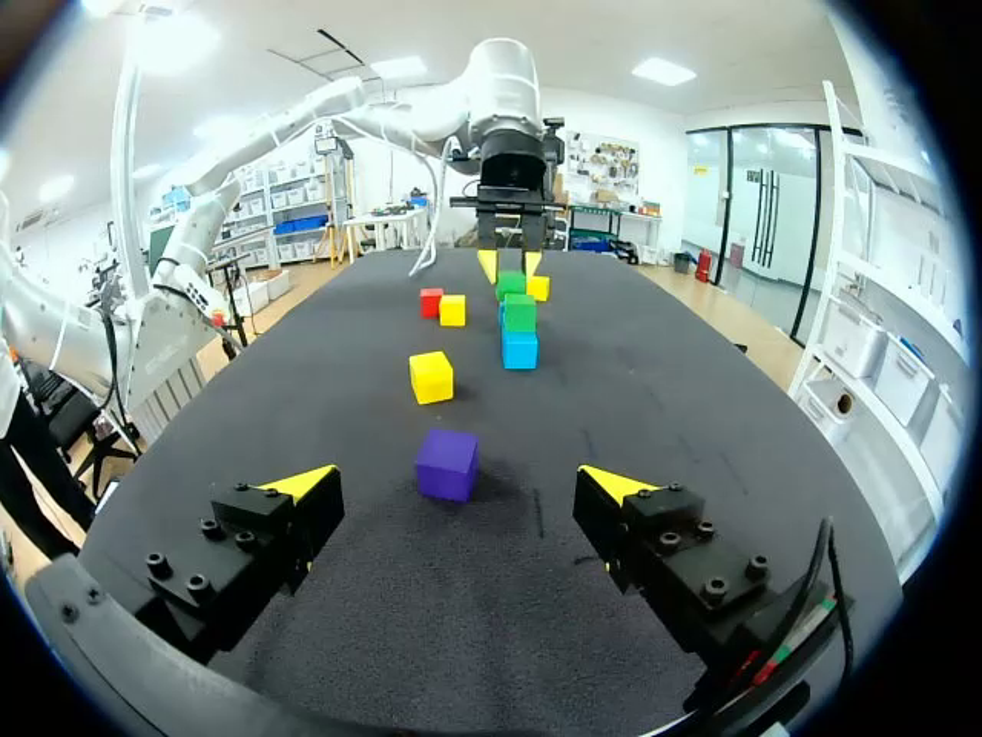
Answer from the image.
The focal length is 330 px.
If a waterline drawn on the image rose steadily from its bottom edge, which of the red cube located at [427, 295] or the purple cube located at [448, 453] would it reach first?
the purple cube
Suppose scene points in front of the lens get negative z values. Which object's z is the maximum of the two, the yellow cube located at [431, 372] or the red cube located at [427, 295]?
the yellow cube
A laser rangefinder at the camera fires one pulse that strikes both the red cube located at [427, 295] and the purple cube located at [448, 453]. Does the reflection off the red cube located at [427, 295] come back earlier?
no
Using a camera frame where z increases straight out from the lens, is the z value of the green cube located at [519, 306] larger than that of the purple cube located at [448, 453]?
yes
